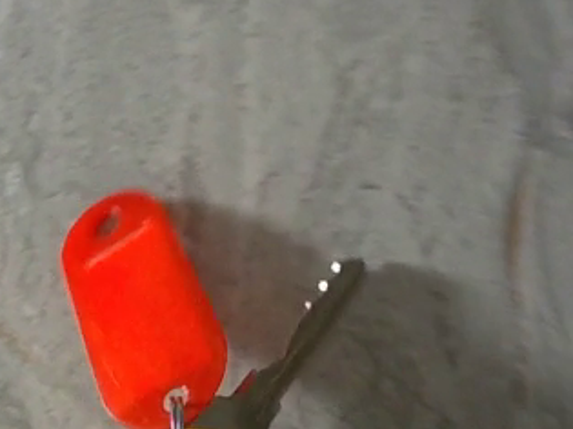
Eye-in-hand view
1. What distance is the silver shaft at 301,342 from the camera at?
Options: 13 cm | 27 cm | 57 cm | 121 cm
13 cm
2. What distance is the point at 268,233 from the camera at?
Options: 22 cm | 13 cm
13 cm
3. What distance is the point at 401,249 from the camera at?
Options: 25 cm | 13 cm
13 cm
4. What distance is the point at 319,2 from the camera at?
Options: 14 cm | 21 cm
14 cm
